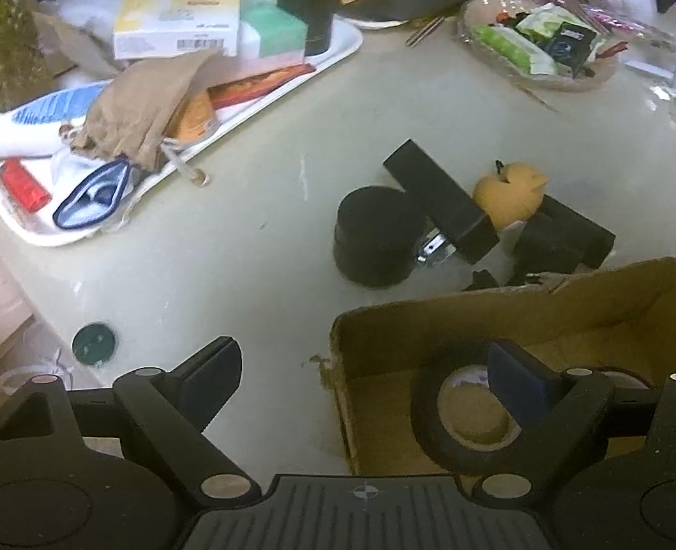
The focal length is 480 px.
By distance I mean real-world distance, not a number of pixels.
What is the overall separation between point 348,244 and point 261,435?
128mm

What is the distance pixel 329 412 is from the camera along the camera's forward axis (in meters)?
0.269

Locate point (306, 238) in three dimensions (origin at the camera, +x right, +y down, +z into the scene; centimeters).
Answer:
(-2.3, -2.6, 34.5)

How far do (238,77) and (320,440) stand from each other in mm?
340

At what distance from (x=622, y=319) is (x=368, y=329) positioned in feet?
0.648

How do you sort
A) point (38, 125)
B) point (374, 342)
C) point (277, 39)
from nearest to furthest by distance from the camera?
point (374, 342), point (38, 125), point (277, 39)

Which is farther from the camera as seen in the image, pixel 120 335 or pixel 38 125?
pixel 38 125

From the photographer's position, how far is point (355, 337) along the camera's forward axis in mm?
233

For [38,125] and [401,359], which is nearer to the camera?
[401,359]

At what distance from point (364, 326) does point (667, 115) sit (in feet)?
1.857

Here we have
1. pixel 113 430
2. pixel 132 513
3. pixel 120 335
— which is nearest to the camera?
pixel 132 513

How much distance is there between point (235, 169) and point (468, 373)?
247 mm

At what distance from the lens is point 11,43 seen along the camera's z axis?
0.329m

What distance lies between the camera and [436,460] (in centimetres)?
24.0

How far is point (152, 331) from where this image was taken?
0.960ft

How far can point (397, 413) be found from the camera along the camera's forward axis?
261 millimetres

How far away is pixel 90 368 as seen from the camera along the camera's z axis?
0.270 metres

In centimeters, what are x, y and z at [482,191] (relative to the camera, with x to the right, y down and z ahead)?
(10.1, -5.7, 31.7)

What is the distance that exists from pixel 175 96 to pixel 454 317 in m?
0.249

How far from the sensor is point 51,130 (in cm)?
34.0

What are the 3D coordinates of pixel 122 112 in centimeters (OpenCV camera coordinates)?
(-16.2, -11.7, 31.4)

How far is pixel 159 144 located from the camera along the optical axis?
0.318 meters

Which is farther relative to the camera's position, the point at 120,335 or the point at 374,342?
the point at 120,335
